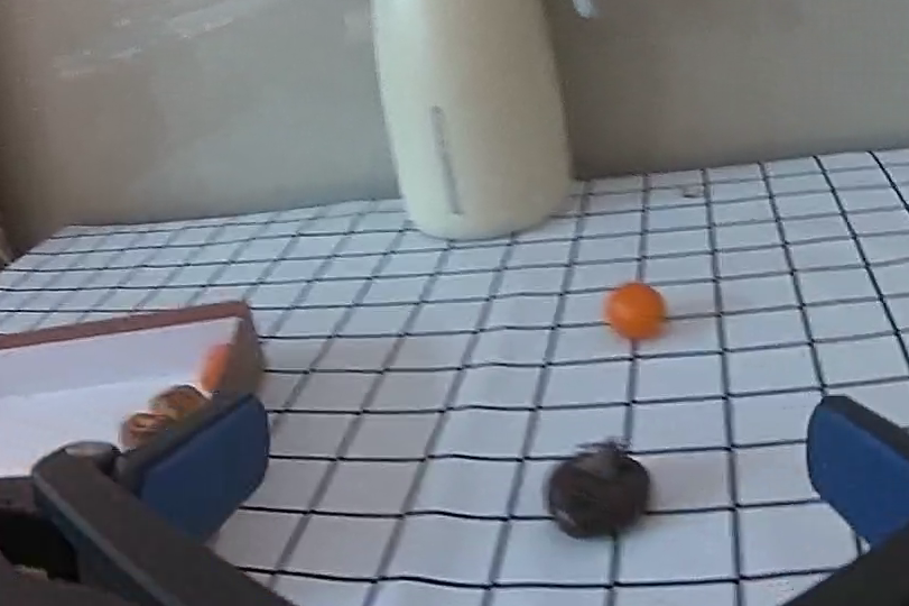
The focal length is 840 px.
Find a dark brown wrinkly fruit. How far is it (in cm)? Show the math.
Location: (601, 492)
Edge pixels: (557, 524), (638, 461)
Size in pixels = √((638 − 557)² + (524 − 461)²) = 103 px
Real size ≈ 4.1 cm
Distance = focal length × real size ÷ size in pixels = 840 × 4.1 ÷ 103 = 33.4 cm
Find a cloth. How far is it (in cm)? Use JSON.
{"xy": [683, 414], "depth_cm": 38.2}
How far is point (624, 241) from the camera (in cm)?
57.4
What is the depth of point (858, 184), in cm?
59.5
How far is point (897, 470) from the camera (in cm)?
9.8
